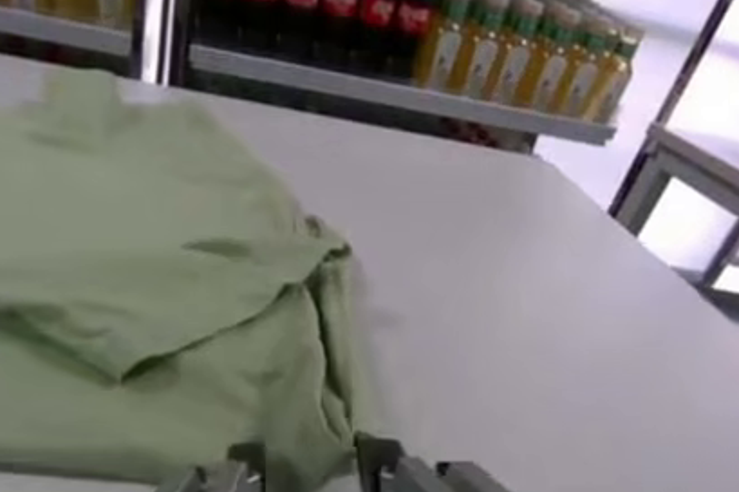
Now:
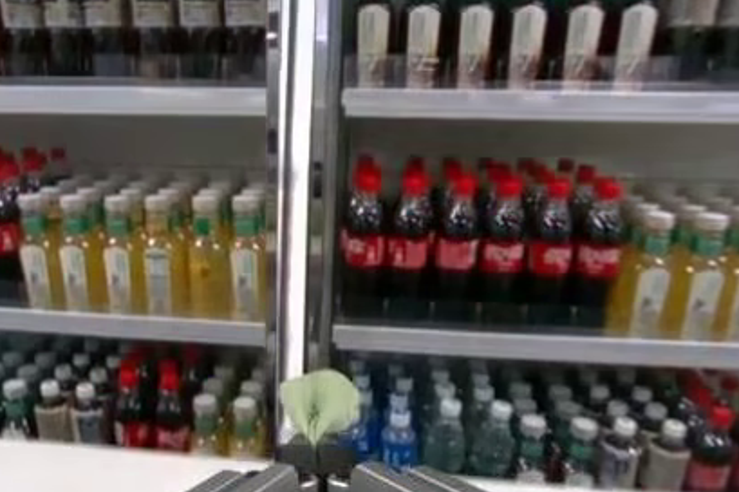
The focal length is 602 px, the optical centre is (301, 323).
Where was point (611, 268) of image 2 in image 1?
[420, 26]
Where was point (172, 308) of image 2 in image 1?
[36, 4]
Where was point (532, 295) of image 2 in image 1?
[359, 41]
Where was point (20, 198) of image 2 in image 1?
out of view
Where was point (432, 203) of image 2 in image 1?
out of view
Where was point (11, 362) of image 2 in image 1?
out of view
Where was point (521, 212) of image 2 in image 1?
out of view
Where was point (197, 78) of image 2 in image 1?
out of view
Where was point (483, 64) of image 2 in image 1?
out of view
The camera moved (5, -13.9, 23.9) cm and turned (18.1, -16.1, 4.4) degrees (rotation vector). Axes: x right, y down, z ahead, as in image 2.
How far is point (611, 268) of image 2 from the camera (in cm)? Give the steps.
Match in image 1: (420, 26)
Lens distortion: small
Corrected for the turn = (420, 26) rotated by (-18.1, 16.1, -4.4) degrees = (573, 207)
Disparity in y = 207 − 268 = -61 px
Pixels from centre = 207 − 323 = -116 px
Depth = (focal length × move down − pixels from centre × move ahead) ÷ disparity = (602 × (-13.9) − (-116) × 23.9) ÷ (-61) = (-8367.8 − (-2772.4)) ÷ (-61) = -5595.4 ÷ (-61) = 91.7 cm
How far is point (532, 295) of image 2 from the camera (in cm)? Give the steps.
Match in image 1: (359, 41)
Lens distortion: small
Corrected for the turn = (359, 41) rotated by (-18.1, 16.1, -4.4) degrees = (512, 230)
Disparity in y = 230 − 295 = -65 px
Pixels from centre = 230 − 323 = -93 px
Depth = (focal length × move down − pixels from centre × move ahead) ÷ disparity = (602 × (-13.9) − (-93) × 23.9) ÷ (-65) = (-8367.8 − (-2222.7)) ÷ (-65) = -6145.1 ÷ (-65) = 94.5 cm
